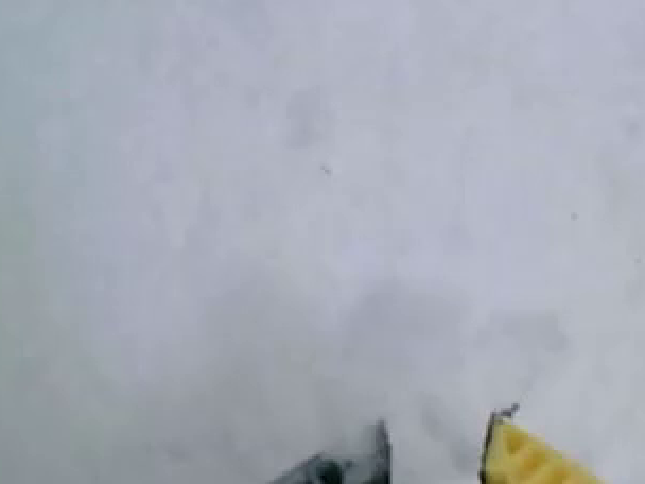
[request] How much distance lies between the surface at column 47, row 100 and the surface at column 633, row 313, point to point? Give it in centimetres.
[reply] That's roughly 10.8 centimetres.
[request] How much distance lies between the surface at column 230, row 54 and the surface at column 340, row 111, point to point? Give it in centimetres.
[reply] That's roughly 2.3 centimetres.
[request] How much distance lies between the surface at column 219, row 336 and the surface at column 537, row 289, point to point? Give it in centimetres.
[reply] That's roughly 5.3 centimetres.
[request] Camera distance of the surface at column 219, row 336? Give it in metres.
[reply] Depth: 0.161 metres.
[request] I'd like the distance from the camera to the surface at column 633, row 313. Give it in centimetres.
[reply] It's roughly 14.6 centimetres from the lens.
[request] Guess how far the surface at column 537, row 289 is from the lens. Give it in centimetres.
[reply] 15.0 centimetres.
